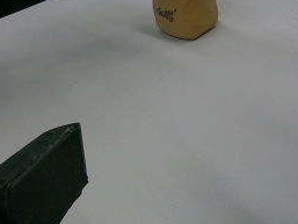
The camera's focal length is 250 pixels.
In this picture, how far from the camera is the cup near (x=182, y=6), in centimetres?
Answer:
28.3 centimetres
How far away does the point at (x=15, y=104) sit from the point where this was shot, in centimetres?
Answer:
29.9 centimetres
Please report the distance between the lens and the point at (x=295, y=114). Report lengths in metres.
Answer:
0.187 metres
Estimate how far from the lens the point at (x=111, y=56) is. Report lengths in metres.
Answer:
0.330 metres
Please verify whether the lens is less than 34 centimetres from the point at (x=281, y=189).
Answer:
Yes
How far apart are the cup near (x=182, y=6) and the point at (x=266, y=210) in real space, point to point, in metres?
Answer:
0.229 metres
